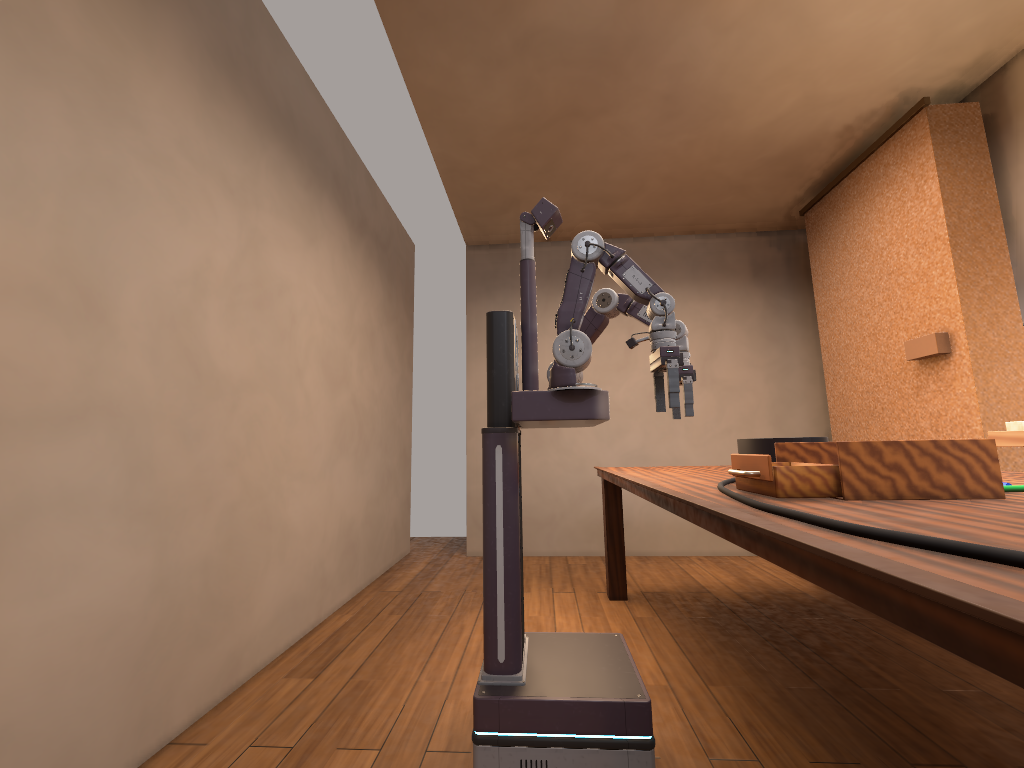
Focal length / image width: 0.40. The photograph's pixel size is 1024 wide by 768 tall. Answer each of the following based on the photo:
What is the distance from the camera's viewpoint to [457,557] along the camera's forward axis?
134.13 inches

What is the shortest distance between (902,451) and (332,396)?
90.21 inches

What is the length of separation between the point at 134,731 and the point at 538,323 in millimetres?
3148

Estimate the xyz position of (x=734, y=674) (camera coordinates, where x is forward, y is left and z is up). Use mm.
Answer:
(1602, -824, -1076)

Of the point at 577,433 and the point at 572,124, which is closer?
the point at 572,124

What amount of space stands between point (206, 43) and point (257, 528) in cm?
175.7

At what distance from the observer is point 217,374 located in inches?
59.31

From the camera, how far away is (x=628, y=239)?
3.723m

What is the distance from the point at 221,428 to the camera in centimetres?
151.8

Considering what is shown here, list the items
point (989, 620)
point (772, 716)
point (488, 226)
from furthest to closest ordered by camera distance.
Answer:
point (488, 226)
point (772, 716)
point (989, 620)

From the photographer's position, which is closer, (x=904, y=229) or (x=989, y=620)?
(x=989, y=620)

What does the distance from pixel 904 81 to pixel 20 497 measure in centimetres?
369.9

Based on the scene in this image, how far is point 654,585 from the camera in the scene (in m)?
2.639

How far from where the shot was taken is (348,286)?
2.570 meters

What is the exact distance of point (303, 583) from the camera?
200.6 cm

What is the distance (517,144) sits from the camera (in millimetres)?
2559

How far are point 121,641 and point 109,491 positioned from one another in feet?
1.318

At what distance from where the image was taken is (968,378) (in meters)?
1.952

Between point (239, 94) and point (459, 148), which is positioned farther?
point (459, 148)

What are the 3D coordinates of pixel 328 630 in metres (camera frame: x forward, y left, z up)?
(2.059, 0.874, -1.174)

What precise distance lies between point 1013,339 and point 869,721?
5.914ft

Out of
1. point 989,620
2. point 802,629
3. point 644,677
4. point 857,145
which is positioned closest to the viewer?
point 989,620

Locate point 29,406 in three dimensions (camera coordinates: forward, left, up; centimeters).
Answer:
(95.0, 106.0, -4.9)
